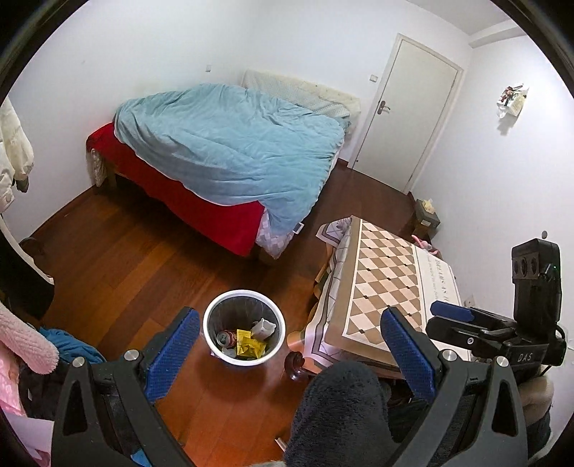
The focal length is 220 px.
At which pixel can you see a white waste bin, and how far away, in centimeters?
(214,309), 63.2 centimeters

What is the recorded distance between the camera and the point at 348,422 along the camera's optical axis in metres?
0.276

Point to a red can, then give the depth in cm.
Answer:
(227, 338), 67.7 cm

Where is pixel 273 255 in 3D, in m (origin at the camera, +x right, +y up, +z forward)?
(-0.067, -0.052, 0.980)

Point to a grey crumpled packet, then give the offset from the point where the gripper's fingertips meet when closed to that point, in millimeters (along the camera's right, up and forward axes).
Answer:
[264,327], offset (-75, -224, 520)

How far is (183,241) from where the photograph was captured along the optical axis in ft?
3.658

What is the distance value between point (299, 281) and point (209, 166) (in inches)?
28.09

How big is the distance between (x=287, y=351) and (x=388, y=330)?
85.0 cm

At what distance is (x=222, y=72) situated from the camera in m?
1.879

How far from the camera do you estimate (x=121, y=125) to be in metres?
0.907

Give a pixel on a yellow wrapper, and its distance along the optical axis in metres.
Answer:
(248,345), 0.643 metres

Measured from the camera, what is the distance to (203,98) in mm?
1503

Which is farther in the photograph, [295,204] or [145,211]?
[145,211]

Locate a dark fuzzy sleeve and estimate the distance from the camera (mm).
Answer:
[341,413], 297 mm

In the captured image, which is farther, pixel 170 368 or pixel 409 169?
pixel 409 169

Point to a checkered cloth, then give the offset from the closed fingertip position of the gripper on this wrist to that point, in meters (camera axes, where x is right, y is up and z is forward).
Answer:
[387,284], offset (0.322, -0.095, 0.527)

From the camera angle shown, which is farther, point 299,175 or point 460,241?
point 460,241

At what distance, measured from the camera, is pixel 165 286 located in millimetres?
898

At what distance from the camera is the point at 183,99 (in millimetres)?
1375

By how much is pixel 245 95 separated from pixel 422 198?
7.351 feet

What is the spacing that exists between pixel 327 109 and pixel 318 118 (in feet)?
2.417

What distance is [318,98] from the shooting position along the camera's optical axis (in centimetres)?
219.2

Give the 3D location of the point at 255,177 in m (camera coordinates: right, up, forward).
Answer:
(-0.123, 0.242, 0.770)
